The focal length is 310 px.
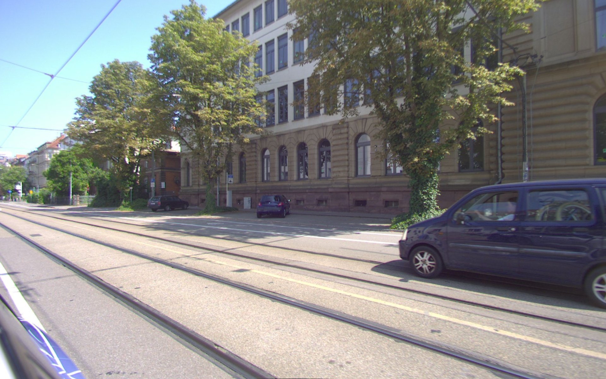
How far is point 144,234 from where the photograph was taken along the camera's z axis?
11.1 m

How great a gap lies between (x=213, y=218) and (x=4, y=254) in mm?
12309

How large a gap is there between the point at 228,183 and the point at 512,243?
2898 cm

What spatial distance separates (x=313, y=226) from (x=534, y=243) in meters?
9.82

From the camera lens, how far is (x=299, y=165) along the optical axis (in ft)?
84.9

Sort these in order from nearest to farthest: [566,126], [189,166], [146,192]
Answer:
[566,126] → [189,166] → [146,192]

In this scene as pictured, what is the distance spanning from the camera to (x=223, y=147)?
26.7 meters

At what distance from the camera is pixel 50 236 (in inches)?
420

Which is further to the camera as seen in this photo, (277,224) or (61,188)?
(61,188)

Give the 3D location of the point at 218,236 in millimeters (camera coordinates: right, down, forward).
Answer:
(-2755, 1595, 10879)

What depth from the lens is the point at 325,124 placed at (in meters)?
23.4

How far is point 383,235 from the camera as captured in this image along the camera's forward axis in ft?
34.4

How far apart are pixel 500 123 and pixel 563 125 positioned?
2.46 m

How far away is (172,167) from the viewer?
45.1 metres

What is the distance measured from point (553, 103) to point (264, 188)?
2024 centimetres

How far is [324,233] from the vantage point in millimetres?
11062

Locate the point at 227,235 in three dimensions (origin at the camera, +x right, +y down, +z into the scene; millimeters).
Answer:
(-2435, 1574, 10804)

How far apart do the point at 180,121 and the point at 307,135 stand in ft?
38.4

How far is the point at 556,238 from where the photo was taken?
4220mm

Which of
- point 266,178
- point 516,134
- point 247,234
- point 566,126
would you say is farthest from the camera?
point 266,178

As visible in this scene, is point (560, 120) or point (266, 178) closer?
point (560, 120)

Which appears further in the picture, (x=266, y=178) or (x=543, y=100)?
(x=266, y=178)

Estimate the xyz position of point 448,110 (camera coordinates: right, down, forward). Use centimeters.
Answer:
(553, -279, 1164)
